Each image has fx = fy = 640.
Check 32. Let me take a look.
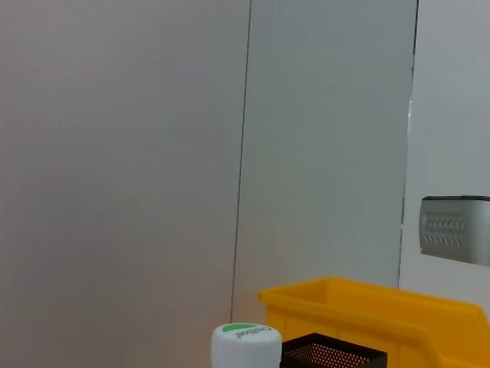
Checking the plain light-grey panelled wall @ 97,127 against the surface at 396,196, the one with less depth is the plain light-grey panelled wall @ 97,127.
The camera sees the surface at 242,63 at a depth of 695 millimetres.
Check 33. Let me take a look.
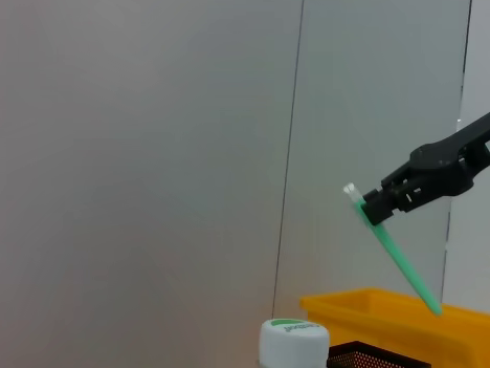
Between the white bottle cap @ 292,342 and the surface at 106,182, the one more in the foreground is the white bottle cap @ 292,342.
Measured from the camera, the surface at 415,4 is 872 millimetres away.
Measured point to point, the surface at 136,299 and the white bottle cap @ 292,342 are 319 millimetres apart.
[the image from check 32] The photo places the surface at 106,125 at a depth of 563 millimetres.
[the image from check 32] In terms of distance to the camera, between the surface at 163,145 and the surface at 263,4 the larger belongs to the surface at 263,4.
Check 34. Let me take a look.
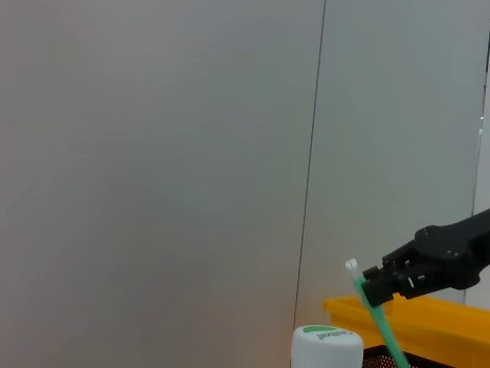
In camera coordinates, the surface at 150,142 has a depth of 548 millimetres.
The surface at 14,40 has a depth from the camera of 458 millimetres.
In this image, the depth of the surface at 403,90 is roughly 821 millimetres.
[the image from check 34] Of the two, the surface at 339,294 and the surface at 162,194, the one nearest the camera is the surface at 162,194.
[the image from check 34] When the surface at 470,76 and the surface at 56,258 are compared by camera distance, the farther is the surface at 470,76.
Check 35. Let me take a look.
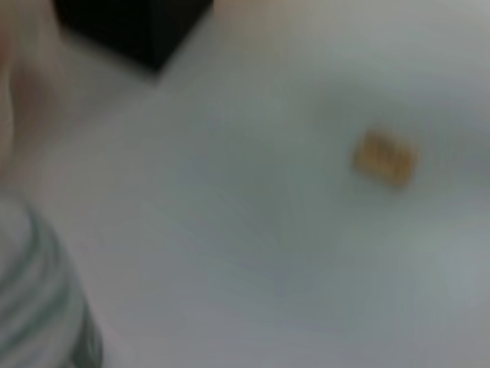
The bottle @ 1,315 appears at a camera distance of 201 millimetres.
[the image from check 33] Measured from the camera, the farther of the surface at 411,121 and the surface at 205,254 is the surface at 411,121.
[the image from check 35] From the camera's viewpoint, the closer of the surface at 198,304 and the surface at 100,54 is the surface at 198,304.
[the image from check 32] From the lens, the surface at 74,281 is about 554 millimetres away.
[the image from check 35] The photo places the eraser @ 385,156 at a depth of 358 millimetres.
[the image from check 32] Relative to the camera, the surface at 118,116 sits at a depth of 573 millimetres.
